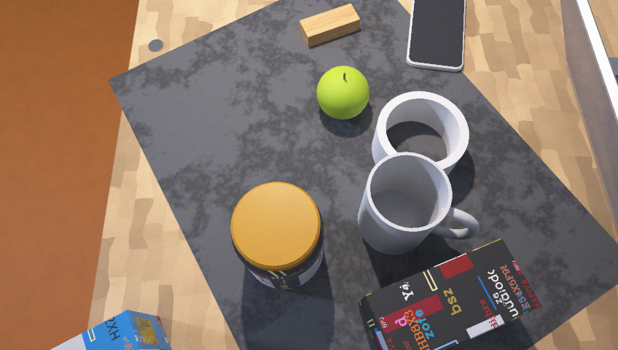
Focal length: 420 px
The camera sees the block at <329, 25> at a depth of 524 mm.
The camera sees the mug at <409, 204> at a depth of 447 mm.
The camera sees the coin at <155, 45> at a depth of 540 mm.
The camera sees the point at <466, 87> at a depth of 507 mm.
The camera sees the point at <460, 294> at a depth of 346 mm.
The camera sees the point at <337, 98> at a depth of 449 mm.
Between the point at <118, 334> and the point at <167, 27>, the greater distance from the camera belongs to the point at <167, 27>.
The camera is separated from the point at <337, 337> by 402 mm.
